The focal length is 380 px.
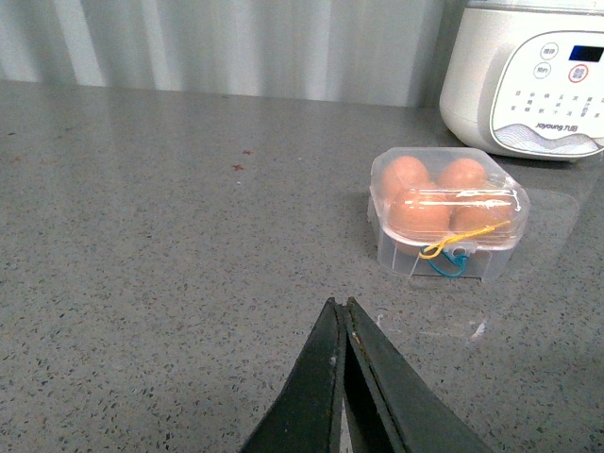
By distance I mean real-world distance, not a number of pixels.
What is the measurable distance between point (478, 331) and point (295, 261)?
0.426ft

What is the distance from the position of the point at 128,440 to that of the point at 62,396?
0.044m

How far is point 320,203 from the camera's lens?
36.1 centimetres

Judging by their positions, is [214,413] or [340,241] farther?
[340,241]

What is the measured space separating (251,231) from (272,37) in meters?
0.500

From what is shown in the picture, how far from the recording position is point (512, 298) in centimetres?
26.0

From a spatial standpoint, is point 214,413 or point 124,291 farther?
point 124,291

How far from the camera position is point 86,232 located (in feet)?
0.983

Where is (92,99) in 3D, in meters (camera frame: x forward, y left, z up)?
(0.650, 0.363, 0.231)

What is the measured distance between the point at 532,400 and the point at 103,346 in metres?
0.232

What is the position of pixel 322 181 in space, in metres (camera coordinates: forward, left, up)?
(0.403, -0.022, 0.054)

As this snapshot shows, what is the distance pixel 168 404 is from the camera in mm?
181

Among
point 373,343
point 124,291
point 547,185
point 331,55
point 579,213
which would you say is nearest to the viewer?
point 373,343

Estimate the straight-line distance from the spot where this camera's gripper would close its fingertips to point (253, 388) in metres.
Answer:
0.111

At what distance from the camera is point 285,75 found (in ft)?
2.303

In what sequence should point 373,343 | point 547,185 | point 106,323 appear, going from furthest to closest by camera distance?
1. point 547,185
2. point 106,323
3. point 373,343

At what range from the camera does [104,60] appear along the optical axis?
0.710 metres

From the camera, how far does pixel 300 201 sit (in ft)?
1.190

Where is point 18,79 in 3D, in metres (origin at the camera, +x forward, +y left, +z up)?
(0.740, 0.560, 0.302)

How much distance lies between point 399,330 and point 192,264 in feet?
0.492

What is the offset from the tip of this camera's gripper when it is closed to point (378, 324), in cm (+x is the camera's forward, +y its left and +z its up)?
(13.1, -3.9, -3.5)

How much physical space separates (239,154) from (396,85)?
38.8cm

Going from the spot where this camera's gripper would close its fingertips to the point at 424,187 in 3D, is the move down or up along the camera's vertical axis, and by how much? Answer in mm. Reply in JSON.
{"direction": "up", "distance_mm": 52}

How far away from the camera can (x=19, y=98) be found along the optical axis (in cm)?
63.1

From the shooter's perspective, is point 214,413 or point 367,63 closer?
point 214,413

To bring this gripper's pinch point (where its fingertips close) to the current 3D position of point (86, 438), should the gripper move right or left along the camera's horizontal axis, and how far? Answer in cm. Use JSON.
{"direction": "left", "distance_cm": 10.5}

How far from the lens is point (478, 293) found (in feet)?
0.861
